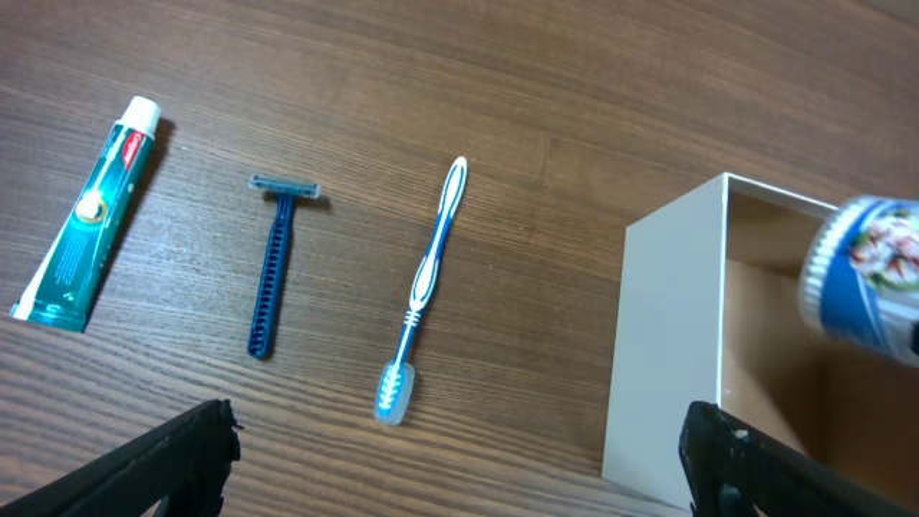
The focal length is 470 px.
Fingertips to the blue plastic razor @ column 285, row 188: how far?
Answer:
24.3 centimetres
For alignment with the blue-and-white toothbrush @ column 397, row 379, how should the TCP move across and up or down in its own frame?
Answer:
3.7 centimetres to the left, then 11.3 centimetres down
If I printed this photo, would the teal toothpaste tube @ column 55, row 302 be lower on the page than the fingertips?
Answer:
no
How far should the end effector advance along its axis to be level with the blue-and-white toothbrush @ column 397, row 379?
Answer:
14.6 centimetres
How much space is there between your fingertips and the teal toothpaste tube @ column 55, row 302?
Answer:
28.0 centimetres
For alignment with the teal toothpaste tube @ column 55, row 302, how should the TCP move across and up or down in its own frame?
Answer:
22.7 centimetres to the left, then 6.3 centimetres down
